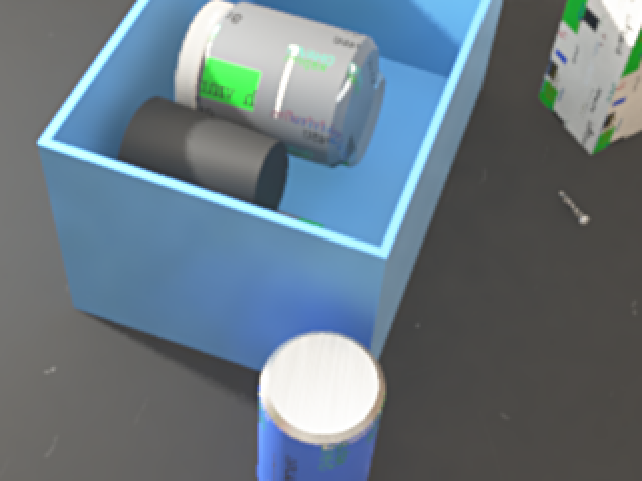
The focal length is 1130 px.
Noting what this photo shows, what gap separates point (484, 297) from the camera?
2.571 ft

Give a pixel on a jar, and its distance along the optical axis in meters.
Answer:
(279, 79), 0.698 meters

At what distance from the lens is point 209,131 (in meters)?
0.69

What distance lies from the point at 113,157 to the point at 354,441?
252mm

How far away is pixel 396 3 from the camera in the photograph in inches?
33.57

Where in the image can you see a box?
(630, 19)

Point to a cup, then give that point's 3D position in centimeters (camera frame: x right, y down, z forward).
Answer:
(205, 153), at (-6.8, -5.2, 67.8)

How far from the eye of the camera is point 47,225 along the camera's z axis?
800 mm

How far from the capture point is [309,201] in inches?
32.27

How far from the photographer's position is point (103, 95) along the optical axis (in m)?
0.68

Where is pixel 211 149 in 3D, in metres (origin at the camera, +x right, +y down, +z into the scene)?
(-0.065, -0.055, 0.679)

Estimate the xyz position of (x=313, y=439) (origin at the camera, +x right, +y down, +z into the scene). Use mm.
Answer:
(-3, 102, 589)

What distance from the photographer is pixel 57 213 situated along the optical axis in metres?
0.68

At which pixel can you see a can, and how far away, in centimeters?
[317,425], 59.1 centimeters

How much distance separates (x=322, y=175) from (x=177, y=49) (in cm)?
14.2

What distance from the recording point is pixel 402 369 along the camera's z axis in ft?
2.46
